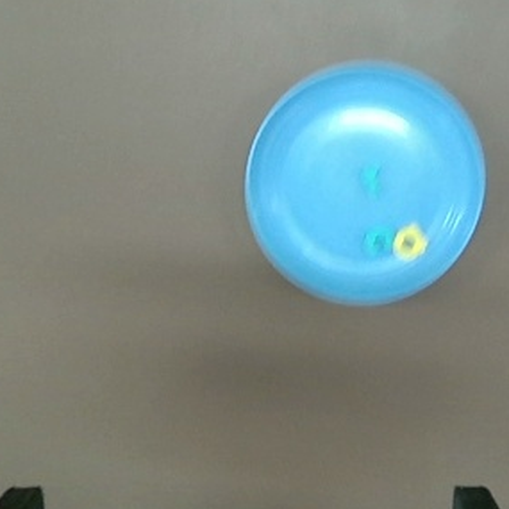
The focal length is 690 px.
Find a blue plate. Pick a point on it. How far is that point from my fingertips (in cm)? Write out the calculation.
Where the fingertips would meet: at (251, 501), depth ≈ 16.4 cm
Blue plate: at (367, 177), depth ≈ 59.2 cm
Forward = object depth − fingertip depth = 59.2 − 16.4 = 42.8 cm
Right of the fingertips ≈ 7.2 cm
Down from the fingertips ≈ -11.5 cm
Total distance = √(forward² + right² + down²) = √(42.8² + 7.2² + (-11.5)²) = 44.9 cm
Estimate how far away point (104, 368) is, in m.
0.64
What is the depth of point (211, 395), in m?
0.64
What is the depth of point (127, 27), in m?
0.59
